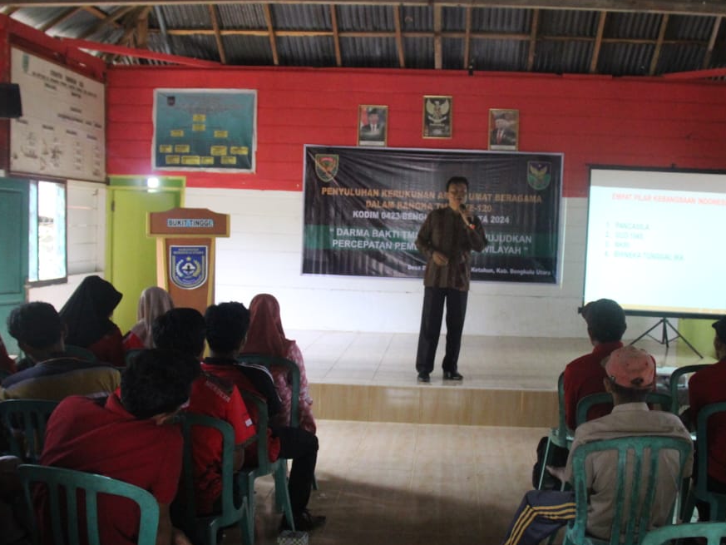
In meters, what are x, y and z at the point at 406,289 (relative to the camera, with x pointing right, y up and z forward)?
(0.46, -0.18, 9.06)

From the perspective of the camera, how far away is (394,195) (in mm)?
8976

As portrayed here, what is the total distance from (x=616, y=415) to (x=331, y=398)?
3.52m

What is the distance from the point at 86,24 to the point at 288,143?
7.49 feet

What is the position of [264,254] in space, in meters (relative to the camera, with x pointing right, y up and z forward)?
(-1.06, 0.19, 9.25)

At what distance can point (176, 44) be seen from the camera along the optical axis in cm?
926

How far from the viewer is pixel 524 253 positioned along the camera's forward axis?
891 cm

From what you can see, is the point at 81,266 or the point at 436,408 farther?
the point at 81,266

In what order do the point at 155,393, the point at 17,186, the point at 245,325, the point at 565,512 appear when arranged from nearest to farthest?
the point at 155,393
the point at 565,512
the point at 245,325
the point at 17,186

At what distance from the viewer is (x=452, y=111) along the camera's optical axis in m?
8.98

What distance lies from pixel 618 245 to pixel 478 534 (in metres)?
4.68

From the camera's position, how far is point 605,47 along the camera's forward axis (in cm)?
876

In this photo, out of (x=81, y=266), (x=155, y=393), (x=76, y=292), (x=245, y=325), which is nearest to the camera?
(x=155, y=393)

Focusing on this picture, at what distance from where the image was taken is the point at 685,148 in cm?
886

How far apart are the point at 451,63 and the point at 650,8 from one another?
311cm

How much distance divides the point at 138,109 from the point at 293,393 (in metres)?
6.36

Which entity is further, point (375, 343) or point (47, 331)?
point (375, 343)

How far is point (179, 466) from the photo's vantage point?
2.11 m

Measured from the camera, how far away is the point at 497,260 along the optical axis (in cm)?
893

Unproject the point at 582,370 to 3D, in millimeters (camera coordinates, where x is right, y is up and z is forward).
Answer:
(871, -389, 3346)

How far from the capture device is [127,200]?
31.0 feet

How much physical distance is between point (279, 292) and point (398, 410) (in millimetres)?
3658
